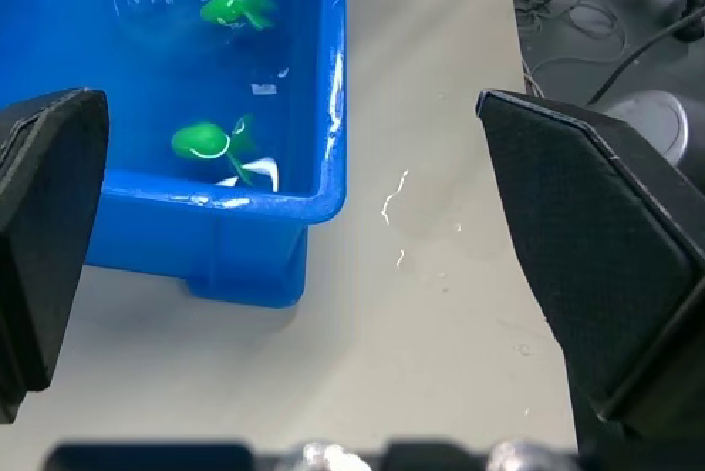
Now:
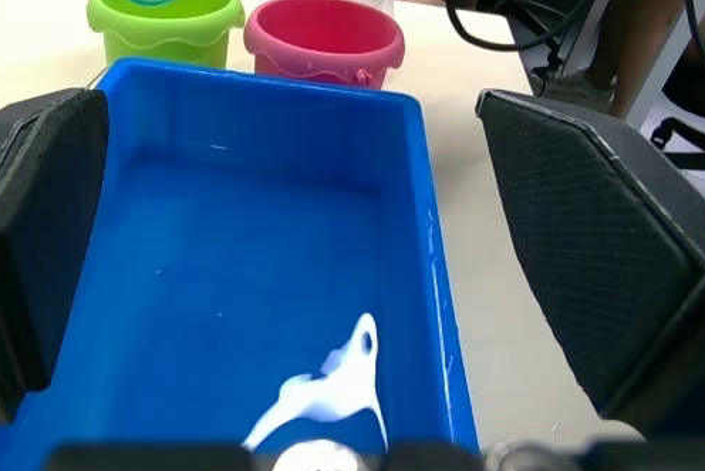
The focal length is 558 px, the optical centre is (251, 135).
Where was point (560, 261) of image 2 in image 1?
on the gripper
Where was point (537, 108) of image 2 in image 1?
on the gripper
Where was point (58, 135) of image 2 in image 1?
on the gripper
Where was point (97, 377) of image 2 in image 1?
[37, 62]
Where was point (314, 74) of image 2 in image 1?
out of view
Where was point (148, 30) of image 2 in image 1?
out of view
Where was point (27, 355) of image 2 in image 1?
on the gripper
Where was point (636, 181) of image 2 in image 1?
on the gripper
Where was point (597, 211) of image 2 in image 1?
on the gripper
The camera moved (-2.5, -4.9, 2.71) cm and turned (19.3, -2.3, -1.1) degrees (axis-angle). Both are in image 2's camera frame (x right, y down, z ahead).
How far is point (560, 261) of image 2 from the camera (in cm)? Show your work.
Same point in image 1: it moves with the camera, so can't triangulate
Estimated depth ≈ 7.4 cm
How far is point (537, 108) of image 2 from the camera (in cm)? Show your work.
Same point in image 1: it moves with the camera, so can't triangulate
Estimated depth ≈ 8.2 cm
